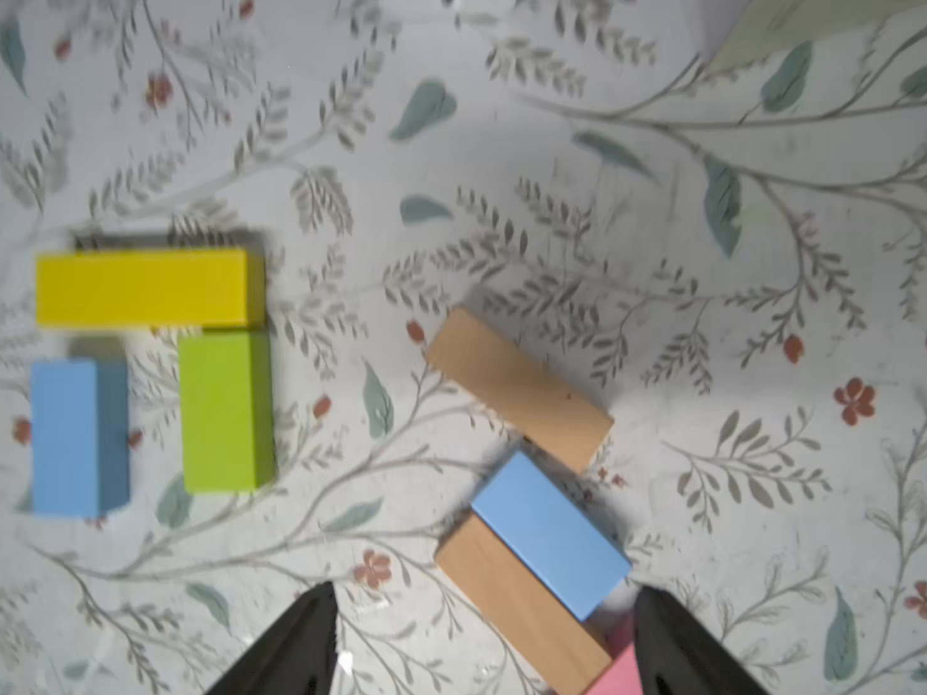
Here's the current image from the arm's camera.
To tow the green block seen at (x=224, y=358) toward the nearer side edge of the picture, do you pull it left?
yes
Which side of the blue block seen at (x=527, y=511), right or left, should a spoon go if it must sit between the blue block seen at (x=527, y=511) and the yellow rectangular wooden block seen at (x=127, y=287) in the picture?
left
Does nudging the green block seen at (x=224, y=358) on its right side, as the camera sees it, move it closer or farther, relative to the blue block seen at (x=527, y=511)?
farther
